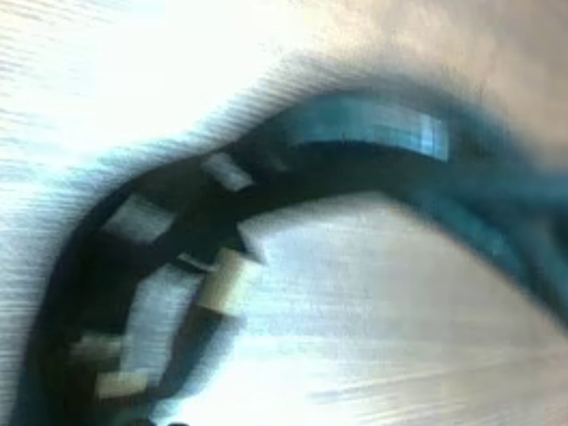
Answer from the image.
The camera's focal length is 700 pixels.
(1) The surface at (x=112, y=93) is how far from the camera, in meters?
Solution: 0.256
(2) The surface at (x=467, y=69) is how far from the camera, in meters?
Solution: 0.431
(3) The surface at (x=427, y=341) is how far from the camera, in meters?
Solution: 0.485
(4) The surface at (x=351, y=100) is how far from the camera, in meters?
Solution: 0.361
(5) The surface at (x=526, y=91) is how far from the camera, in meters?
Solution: 0.487
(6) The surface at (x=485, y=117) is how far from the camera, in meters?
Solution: 0.460
